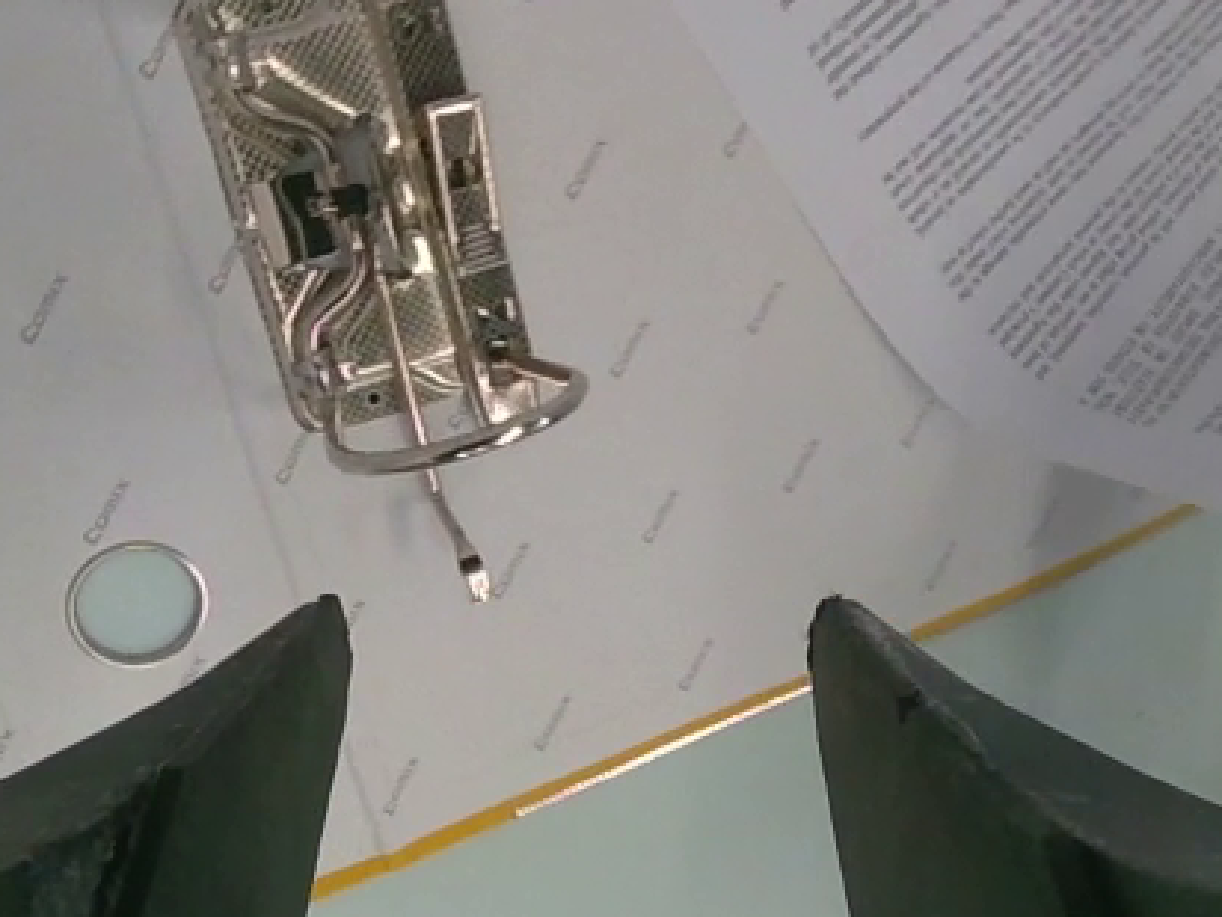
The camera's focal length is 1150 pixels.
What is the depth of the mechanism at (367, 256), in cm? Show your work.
Actual size: about 5.4 cm
Opposite edges: (255, 290), (499, 217)
Size in pixels = sqrt((499 - 255)^2 + (290 - 217)^2) = 255 px
Depth = focal length * actual size / size in pixels = 1150 * 5.4 / 255 = 24.4 cm
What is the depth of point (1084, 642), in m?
0.356
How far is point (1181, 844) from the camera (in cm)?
7.2
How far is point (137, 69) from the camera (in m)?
0.220
